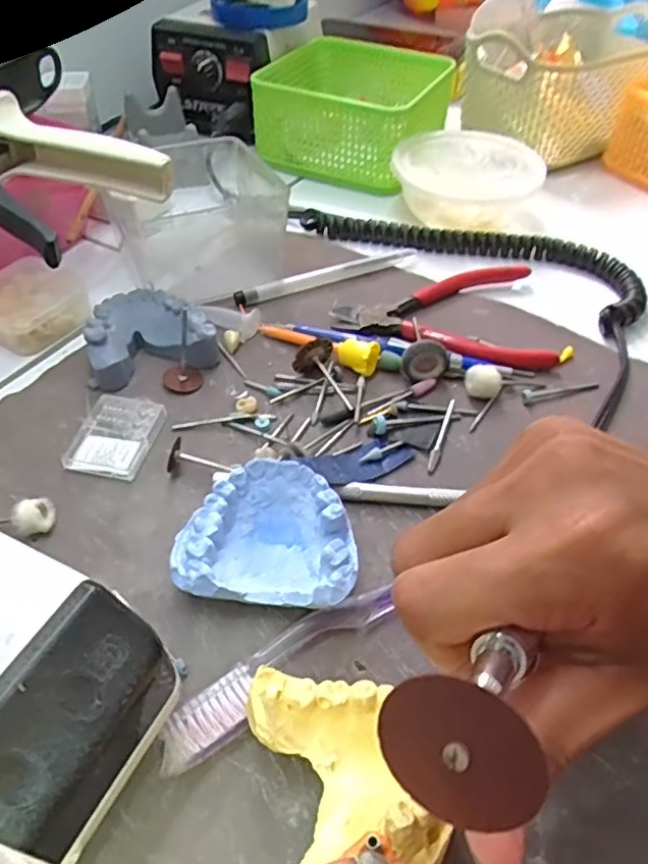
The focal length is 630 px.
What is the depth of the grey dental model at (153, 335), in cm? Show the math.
Edges: (84, 339), (217, 339)
Real size ≈ 7.2 cm
Apparent size = 217 − 84 = 133 px
Depth = focal length × real size / apparent size = 630 × 7.2 / 133 = 34.1 cm
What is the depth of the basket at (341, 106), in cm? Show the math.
Edges: (252, 115), (447, 115)
Real size ≈ 16.0 cm
Apparent size = 447 − 252 = 195 px
Depth = focal length × real size / apparent size = 630 × 16.0 / 195 = 51.7 cm
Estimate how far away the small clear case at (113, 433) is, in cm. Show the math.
Edges: (63, 467), (164, 406)
Real size ≈ 5.7 cm
Apparent size = √((164 − 63)² + (467 − 406)²) = 118 px
Depth = focal length × real size / apparent size = 630 × 5.7 / 118 = 30.4 cm
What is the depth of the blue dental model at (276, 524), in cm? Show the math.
Edges: (169, 555), (358, 555)
Real size ≈ 7.6 cm
Apparent size = 358 − 169 = 189 px
Depth = focal length × real size / apparent size = 630 × 7.6 / 189 = 25.3 cm
